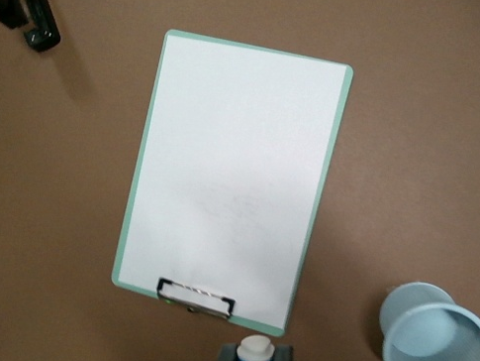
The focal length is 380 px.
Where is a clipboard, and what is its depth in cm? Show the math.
Location: (244, 117)
Edge pixels: (192, 310), (261, 48)
Size in the image = √((261 - 192)² + (310 - 48)²) = 271 px
Actual size ≈ 30.7 cm
Distance from the camera = focal length × actual size / size in the image = 380 × 30.7 / 271 = 43.0 cm
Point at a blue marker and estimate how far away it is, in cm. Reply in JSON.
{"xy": [255, 350], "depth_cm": 14.1}
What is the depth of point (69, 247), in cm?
47.9
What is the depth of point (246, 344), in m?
0.14
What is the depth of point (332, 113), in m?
0.41
